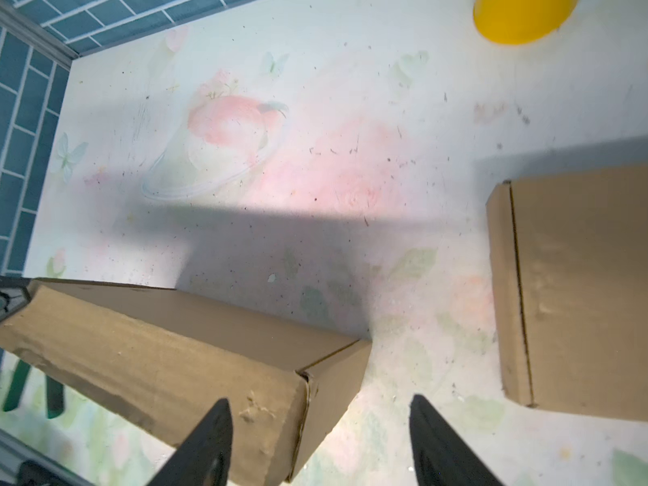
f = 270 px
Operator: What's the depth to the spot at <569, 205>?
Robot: 0.211 m.
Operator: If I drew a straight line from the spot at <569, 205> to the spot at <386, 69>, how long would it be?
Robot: Looks like 0.243 m.
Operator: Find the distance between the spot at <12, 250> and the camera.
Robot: The spot at <12, 250> sits about 0.561 m away.
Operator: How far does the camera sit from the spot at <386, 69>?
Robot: Close to 0.346 m.
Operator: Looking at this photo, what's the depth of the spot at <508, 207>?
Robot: The spot at <508, 207> sits about 0.225 m away.
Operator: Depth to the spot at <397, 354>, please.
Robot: The camera is 0.279 m from the spot at <397, 354>.
